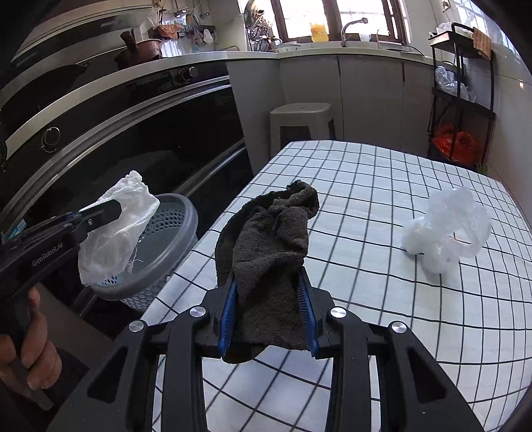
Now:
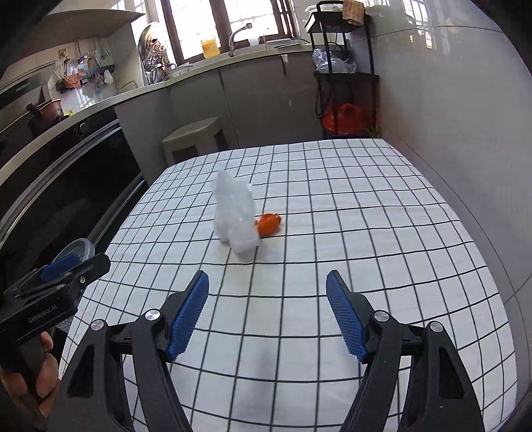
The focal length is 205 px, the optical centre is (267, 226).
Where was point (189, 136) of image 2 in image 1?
[303, 116]
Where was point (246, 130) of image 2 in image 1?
[354, 125]
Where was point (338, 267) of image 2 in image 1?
[493, 304]
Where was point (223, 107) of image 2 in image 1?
[335, 96]
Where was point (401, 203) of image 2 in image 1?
[521, 255]
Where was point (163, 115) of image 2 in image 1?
[271, 86]
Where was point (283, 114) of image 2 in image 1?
[395, 121]
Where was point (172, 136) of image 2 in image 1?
[281, 111]
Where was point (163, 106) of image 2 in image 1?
[272, 78]
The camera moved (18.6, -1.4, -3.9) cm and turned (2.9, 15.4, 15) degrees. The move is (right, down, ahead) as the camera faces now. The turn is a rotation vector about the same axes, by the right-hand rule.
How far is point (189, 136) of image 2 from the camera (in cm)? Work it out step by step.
In image 1: (303, 116)
Lens distortion: too large to triangulate
Depth by eye ≈ 86.4 cm
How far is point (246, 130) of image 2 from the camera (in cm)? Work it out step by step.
In image 1: (354, 125)
Lens distortion: too large to triangulate
Depth by eye ≈ 113.7 cm
